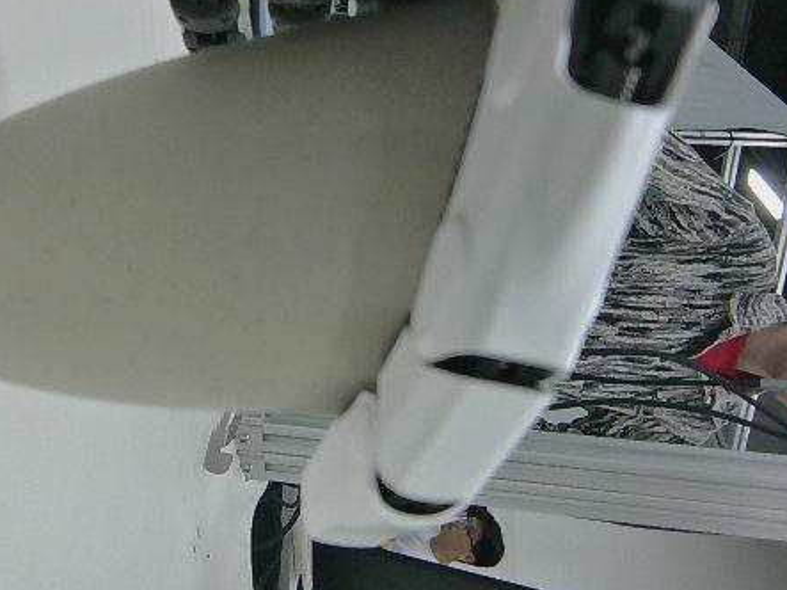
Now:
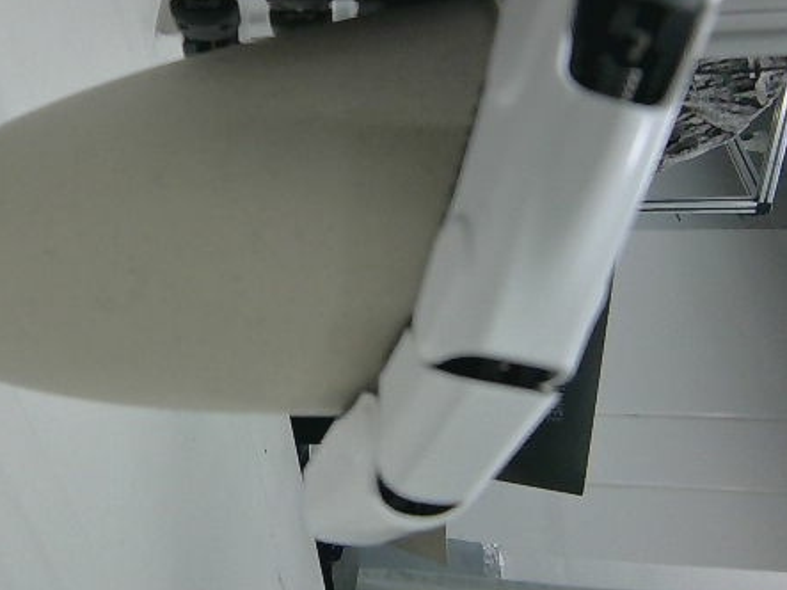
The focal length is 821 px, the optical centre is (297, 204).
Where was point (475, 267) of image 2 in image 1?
moved
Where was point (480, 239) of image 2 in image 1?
moved
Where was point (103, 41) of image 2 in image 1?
[167, 505]
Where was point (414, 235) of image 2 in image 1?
moved
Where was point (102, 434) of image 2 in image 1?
out of view
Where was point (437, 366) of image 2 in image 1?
on the gripper
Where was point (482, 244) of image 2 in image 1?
moved
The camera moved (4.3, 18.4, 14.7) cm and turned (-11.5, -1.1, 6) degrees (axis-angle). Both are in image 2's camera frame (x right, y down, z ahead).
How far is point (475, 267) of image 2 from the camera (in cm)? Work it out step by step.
Same point in image 1: it moved, so can't triangulate
Estimated depth ≈ 8.7 cm
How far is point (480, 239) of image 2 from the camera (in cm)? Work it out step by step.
Same point in image 1: it moved, so can't triangulate
Estimated depth ≈ 8.6 cm
